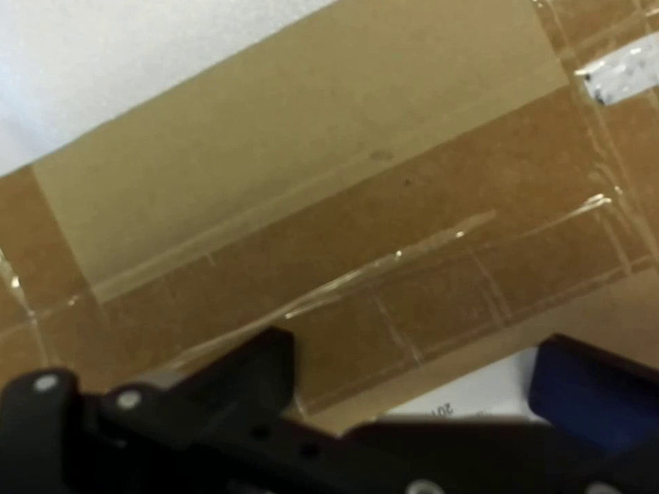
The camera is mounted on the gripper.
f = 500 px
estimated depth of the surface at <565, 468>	3.4 inches
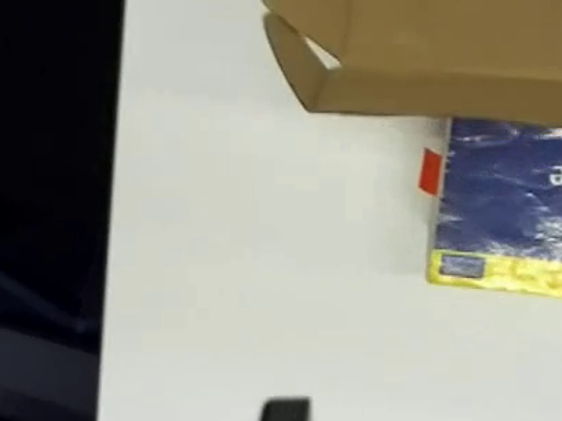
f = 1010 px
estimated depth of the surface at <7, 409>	37.1 inches
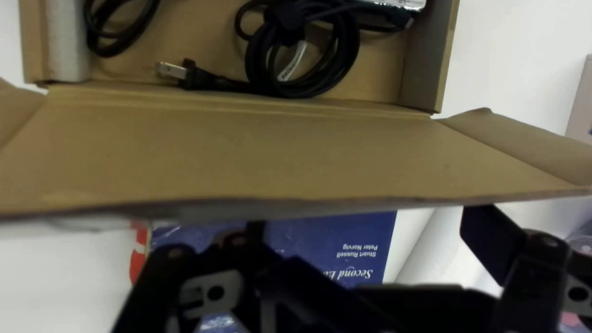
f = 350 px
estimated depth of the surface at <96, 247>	9.5 inches
